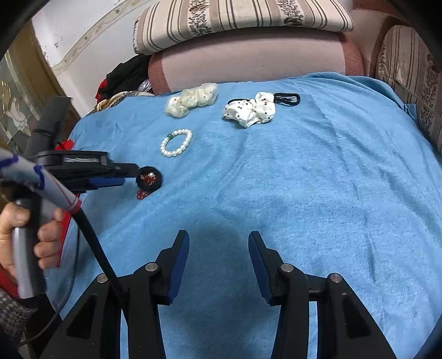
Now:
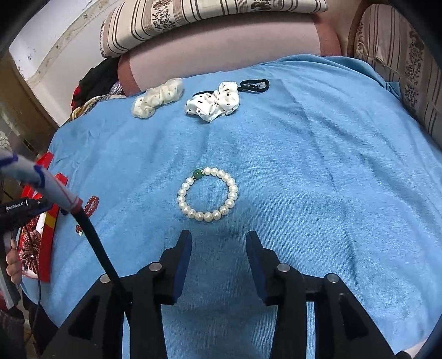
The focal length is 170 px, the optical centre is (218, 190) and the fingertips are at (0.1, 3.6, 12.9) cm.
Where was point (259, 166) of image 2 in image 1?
[294, 173]
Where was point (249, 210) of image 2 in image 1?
[285, 210]
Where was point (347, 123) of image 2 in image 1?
[369, 141]
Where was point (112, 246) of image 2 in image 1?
[140, 236]
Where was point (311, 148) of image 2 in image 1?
[338, 161]
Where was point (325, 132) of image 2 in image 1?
[351, 148]
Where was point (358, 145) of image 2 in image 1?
[379, 161]
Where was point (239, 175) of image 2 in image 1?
[275, 179]
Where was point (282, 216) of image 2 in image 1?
[314, 218]
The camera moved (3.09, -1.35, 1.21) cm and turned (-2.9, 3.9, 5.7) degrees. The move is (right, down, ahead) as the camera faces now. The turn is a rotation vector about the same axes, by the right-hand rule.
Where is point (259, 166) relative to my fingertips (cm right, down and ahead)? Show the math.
Same point in image 1: (294, 173)
Lens distortion: too large to triangulate
Estimated depth ≈ 19.1 cm
Right of the camera ≈ 4.8 cm
Down from the camera ≈ -2.8 cm
From the fingertips = (right, down, depth) - fingertips = (4.8, -2.8, 19.1) - (0.1, 3.6, 12.9) = (4.7, -6.4, 6.2) cm
Would the fingertips close on that exact spot? no
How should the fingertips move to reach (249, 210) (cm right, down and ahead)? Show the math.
Same point in image 1: (285, 210)
Lens distortion: too large to triangulate
Estimated depth ≈ 16.6 cm
Right of the camera = (x - centre x) · depth / focal length = (249 - 218) · 16.6 / 170 = 3.0 cm
Down from the camera = (y - centre y) · depth / focal length = (210 - 190) · 16.6 / 170 = 2.0 cm
From the fingertips = (right, down, depth) - fingertips = (3.0, 2.0, 16.6) - (0.1, 3.6, 12.9) = (2.9, -1.6, 3.7) cm
Would the fingertips close on that exact spot? no
